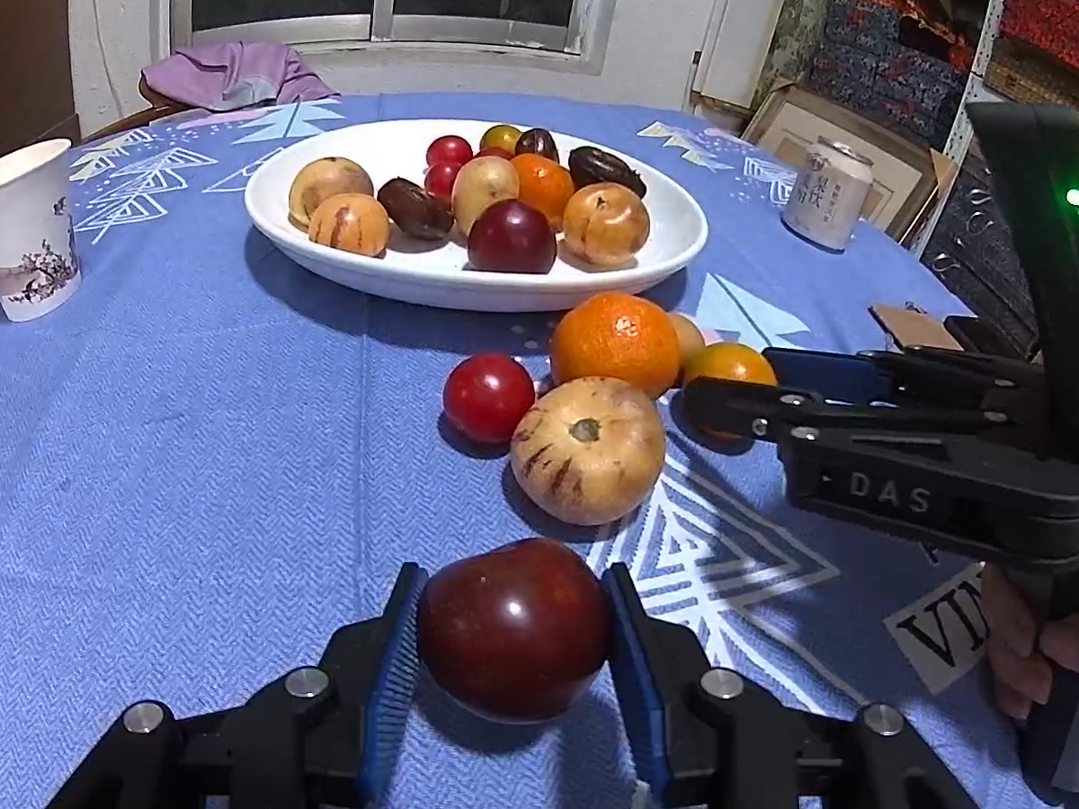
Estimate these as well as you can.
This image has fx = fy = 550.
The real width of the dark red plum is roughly 3.6 centimeters.
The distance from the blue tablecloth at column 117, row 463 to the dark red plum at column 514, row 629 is 15.5 centimeters.
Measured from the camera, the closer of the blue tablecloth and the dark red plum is the dark red plum.
